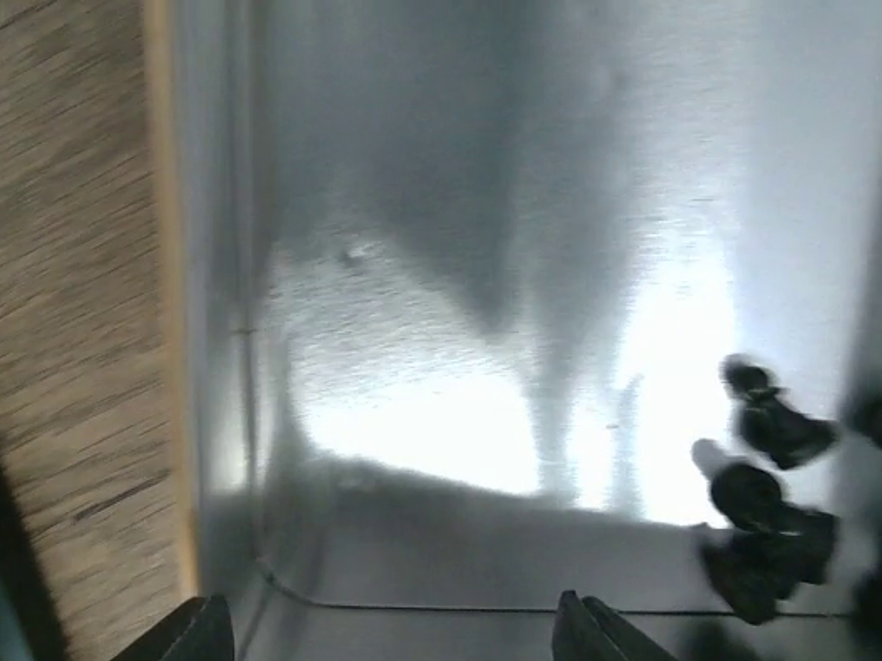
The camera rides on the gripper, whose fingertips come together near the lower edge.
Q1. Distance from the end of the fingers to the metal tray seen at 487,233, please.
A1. About 10 cm straight-line.

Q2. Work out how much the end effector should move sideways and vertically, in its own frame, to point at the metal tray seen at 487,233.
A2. It's 2 cm right and 4 cm up in the gripper's frame.

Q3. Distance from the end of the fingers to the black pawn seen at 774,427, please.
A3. About 11 cm straight-line.

